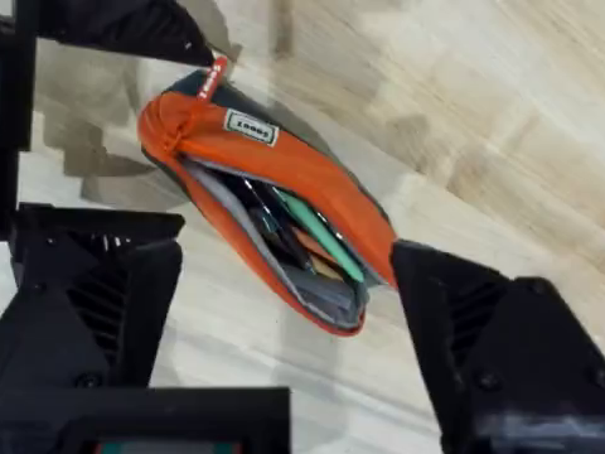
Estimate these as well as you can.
distance between the bag at pixel 265,215 and the green pen at pixel 322,240:
1.9 inches
camera range to the bag at pixel 265,215:
13.4 inches
lens-to-green pen at pixel 322,240 distance:
14.0 inches
the spot at 6,275 depth from viewpoint:
15.0 inches
